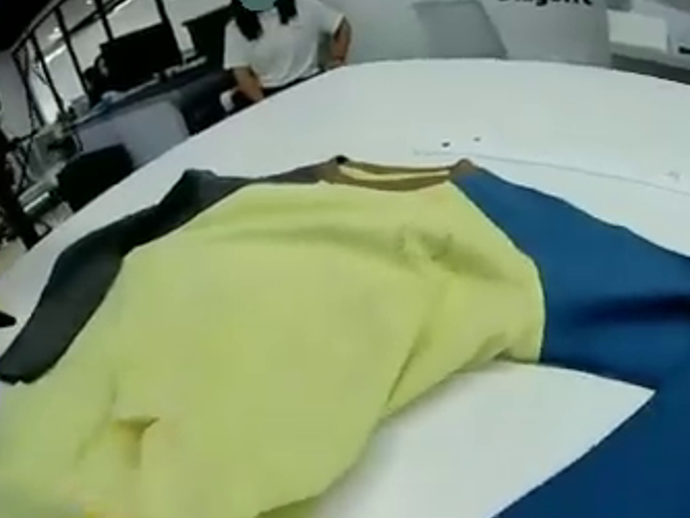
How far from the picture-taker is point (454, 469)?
0.149 metres

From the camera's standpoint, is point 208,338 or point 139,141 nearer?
point 208,338

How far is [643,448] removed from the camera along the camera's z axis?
132 millimetres

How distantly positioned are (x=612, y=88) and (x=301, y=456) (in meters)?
0.755

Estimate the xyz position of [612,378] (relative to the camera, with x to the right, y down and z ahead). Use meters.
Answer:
(0.123, 0.048, 0.167)

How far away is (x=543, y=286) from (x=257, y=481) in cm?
17.1

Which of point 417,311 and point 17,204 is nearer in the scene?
point 417,311

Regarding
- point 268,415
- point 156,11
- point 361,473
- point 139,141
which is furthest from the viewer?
point 156,11

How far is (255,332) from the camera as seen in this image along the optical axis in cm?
23.7

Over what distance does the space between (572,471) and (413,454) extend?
0.212 ft

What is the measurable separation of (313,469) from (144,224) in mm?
315

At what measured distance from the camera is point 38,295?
1.194 feet

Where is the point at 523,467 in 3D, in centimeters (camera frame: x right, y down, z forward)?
(7.0, 7.6, 14.3)

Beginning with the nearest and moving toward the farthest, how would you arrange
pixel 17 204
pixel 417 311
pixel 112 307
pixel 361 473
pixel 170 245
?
pixel 361 473 → pixel 417 311 → pixel 112 307 → pixel 170 245 → pixel 17 204

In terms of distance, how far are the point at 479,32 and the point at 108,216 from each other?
188.7cm

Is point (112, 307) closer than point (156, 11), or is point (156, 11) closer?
point (112, 307)

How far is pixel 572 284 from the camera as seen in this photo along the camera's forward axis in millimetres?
214

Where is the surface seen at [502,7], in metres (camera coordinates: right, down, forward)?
(0.895, -1.478, 2.095)

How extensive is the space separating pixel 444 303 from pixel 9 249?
426.0 centimetres

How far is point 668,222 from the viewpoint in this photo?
0.260 metres

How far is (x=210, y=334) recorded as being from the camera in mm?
244

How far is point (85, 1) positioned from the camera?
12.616ft

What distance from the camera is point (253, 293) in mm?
268
